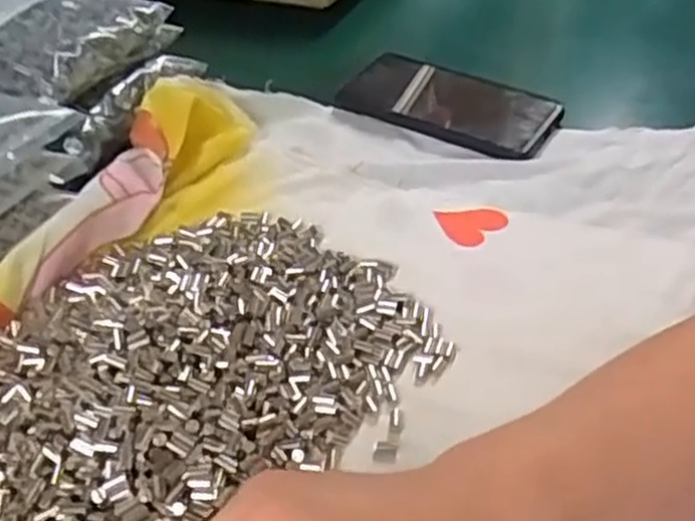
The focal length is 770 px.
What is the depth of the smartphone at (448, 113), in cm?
58.1
